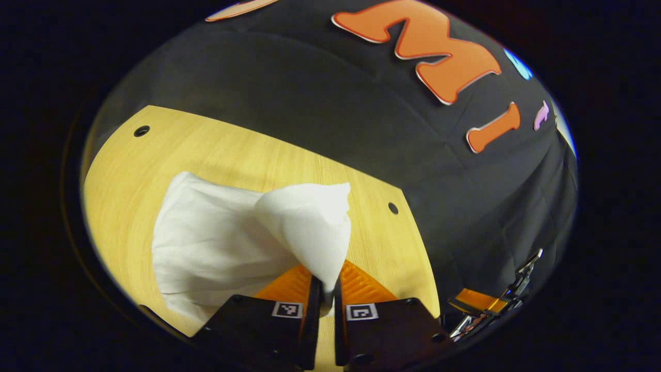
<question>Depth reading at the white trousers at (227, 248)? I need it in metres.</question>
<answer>approximately 0.165 m</answer>
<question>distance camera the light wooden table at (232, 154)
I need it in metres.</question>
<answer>approximately 0.335 m</answer>
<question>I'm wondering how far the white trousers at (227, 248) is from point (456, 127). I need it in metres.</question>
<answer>approximately 0.635 m</answer>
